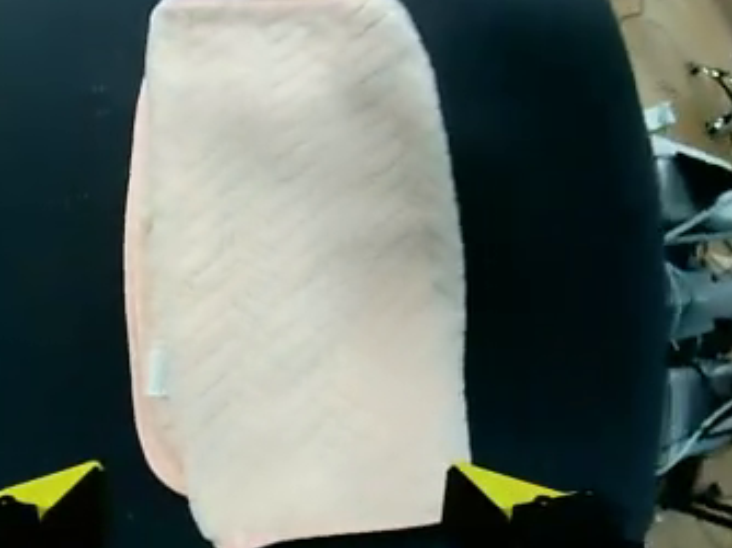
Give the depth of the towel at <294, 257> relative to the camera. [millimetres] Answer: 250 millimetres.
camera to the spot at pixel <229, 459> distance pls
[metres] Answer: 0.225 metres.
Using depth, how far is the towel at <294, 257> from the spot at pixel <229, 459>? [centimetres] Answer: 11.5 centimetres.
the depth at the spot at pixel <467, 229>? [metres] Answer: 0.311 metres.
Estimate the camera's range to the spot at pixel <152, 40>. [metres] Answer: 0.240 metres.
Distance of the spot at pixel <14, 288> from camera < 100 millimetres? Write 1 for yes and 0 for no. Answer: 0
